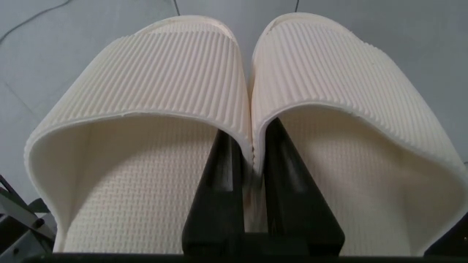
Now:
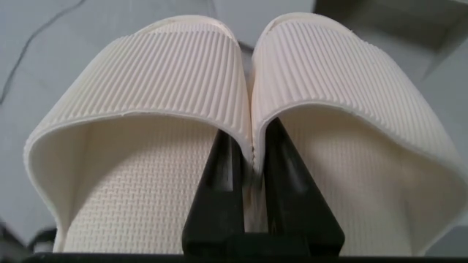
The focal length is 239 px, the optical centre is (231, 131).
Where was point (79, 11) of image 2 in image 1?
[69, 11]
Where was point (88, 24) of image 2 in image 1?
[77, 26]
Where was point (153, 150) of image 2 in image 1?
moved
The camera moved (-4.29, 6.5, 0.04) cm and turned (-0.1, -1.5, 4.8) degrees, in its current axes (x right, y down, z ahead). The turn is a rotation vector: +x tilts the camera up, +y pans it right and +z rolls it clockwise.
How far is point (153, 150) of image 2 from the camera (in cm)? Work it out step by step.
In image 1: it moved, so can't triangulate
Depth by eye: about 12.1 cm
